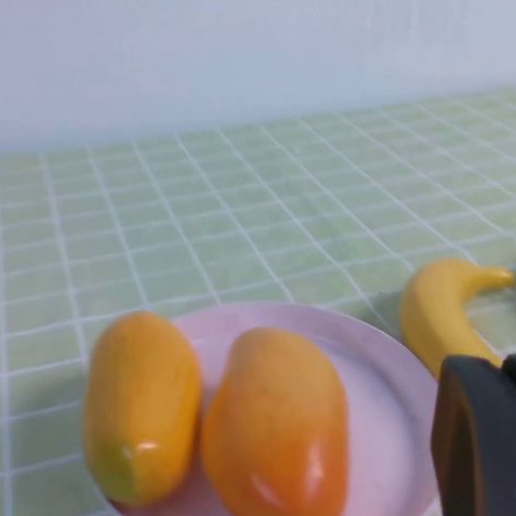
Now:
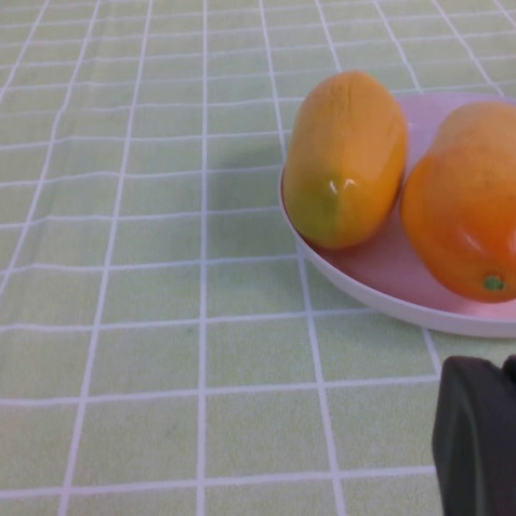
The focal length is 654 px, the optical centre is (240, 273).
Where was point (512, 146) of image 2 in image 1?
[288, 384]
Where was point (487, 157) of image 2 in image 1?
[268, 400]
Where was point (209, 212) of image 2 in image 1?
[13, 471]
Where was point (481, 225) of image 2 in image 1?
[271, 477]
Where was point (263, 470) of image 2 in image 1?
out of view
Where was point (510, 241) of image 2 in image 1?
[301, 490]
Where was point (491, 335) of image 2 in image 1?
out of view
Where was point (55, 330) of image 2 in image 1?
out of view
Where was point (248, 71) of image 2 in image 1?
[47, 291]
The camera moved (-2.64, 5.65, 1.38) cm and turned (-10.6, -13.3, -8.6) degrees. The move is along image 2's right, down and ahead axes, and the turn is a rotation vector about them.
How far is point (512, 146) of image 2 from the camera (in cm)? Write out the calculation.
In image 1: (288, 384)
Lens distortion: small
Corrected for the turn = (288, 384) rotated by (10.6, 13.3, 8.6) degrees = (435, 282)
Shift in y = 282 − 146 = 136 px
Pixels from centre = 282 − 273 = 9 px
Depth = (focal length × move down − pixels from centre × move ahead) ÷ shift = (654 × 5.65 − 9 × 1.38) ÷ 136 = (3695.1 − 12.42) ÷ 136 = 3682.68 ÷ 136 = 27.1 cm
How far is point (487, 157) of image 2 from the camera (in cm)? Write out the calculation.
In image 1: (268, 400)
Lens distortion: small
Corrected for the turn = (268, 400) rotated by (10.6, 13.3, 8.6) degrees = (411, 294)
Shift in y = 294 − 157 = 137 px
Pixels from centre = 294 − 273 = 21 px
Depth = (focal length × move down − pixels from centre × move ahead) ÷ shift = (654 × 5.65 − 21 × 1.38) ÷ 137 = (3695.1 − 28.98) ÷ 137 = 3666.12 ÷ 137 = 26.8 cm
